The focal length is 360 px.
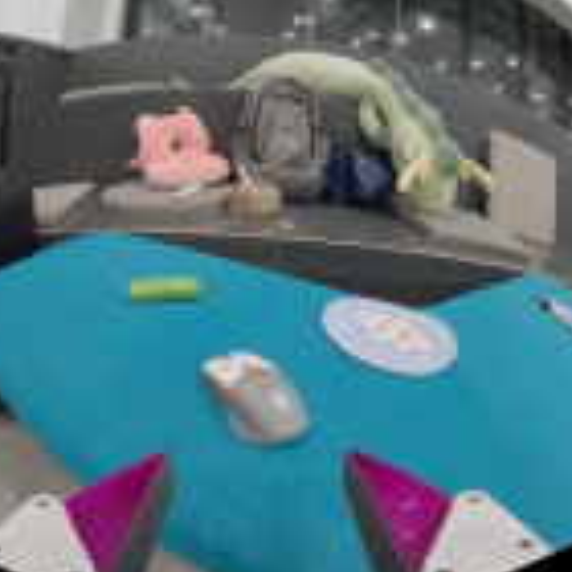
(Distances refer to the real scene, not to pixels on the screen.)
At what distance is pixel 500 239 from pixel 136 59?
1915 millimetres

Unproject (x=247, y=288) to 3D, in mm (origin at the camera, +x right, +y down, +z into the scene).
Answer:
(-63, 2, 579)

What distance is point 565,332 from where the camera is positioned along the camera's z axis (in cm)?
57.0

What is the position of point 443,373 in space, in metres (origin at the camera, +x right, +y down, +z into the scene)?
(0.203, 0.107, 0.416)

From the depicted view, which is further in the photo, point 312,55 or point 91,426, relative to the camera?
point 312,55

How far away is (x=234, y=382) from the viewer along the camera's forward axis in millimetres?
322

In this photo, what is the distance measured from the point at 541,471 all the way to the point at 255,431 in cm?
31.4

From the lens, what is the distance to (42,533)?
0.214ft

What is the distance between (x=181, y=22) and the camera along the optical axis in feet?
6.827

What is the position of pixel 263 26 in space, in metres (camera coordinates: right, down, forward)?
(-0.134, -2.102, 2.294)

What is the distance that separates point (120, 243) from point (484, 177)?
1.089 m

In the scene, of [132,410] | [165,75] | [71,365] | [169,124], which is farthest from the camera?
[165,75]

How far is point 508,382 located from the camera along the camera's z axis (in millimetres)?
410

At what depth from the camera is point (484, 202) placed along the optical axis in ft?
4.735

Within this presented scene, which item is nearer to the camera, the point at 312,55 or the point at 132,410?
the point at 132,410

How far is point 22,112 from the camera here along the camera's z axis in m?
1.076

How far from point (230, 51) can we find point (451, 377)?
1841 millimetres

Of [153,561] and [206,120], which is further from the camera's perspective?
[206,120]

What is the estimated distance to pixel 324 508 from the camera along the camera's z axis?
0.241 m

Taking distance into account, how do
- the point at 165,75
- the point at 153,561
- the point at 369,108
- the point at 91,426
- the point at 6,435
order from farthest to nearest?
the point at 165,75, the point at 369,108, the point at 6,435, the point at 153,561, the point at 91,426

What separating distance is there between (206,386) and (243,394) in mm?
66

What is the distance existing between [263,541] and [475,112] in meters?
2.269

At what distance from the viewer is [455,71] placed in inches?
96.54
